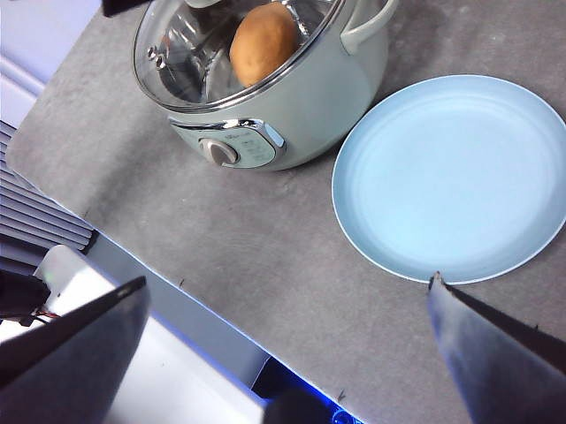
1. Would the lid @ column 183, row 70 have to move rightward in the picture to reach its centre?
yes
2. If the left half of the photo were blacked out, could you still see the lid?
no
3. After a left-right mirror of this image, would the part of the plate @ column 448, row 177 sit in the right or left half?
left
